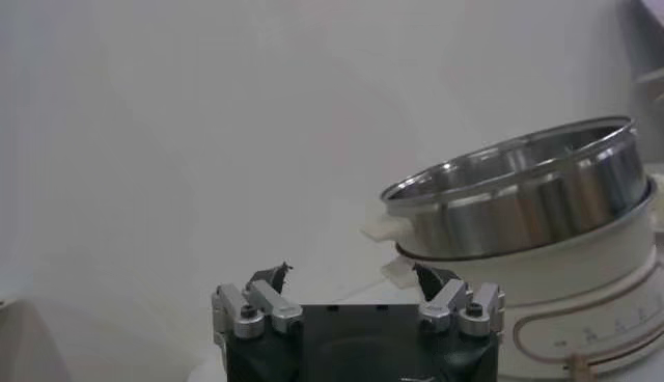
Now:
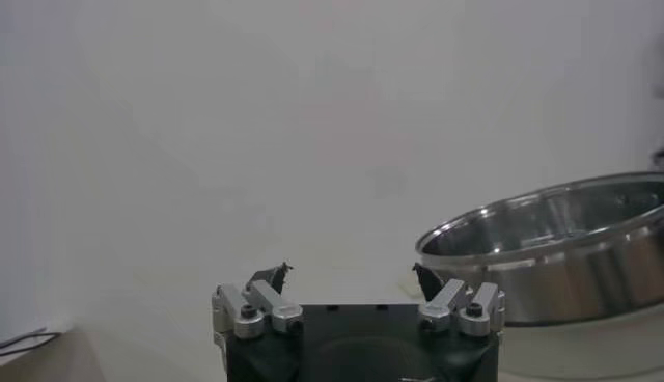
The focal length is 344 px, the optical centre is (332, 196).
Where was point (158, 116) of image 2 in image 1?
[107, 70]
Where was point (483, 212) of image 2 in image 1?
[446, 166]
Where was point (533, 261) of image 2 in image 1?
[489, 194]
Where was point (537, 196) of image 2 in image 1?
[497, 150]
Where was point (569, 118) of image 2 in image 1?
[526, 83]
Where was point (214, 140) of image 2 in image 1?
[170, 97]
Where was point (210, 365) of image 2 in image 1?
[174, 331]
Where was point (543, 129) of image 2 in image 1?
[502, 93]
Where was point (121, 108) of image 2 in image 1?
[64, 60]
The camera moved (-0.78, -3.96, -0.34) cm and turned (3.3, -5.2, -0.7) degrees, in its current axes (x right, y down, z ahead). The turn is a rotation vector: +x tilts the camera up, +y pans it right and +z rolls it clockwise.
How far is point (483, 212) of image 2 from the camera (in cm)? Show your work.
Match in image 1: (446, 166)
Lens distortion: small
With the camera's turn undone = (446, 166) rotated by (-3.3, 5.2, 0.7) degrees = (482, 187)
Disparity in y = 187 − 212 = -25 px
Pixels from centre = 187 − 196 = -9 px
Depth = (focal length × move down − pixels from centre × move ahead) / disparity = (344 × (-3.96) − (-9) × (-0.34)) / (-25) = (-1362.24 − 3.06) / (-25) = -1365.3 / (-25) = 54.6 cm
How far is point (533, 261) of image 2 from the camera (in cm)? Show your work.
Match in image 1: (489, 194)
Lens distortion: small
With the camera's turn undone = (489, 194) rotated by (-3.3, 5.2, 0.7) degrees = (529, 216)
Disparity in y = 216 − 261 = -45 px
Pixels from centre = 216 − 196 = 20 px
Depth = (focal length × move down − pixels from centre × move ahead) / disparity = (344 × (-3.96) − 20 × (-0.34)) / (-45) = (-1362.24 − (-6.8)) / (-45) = -1355.44 / (-45) = 30.1 cm
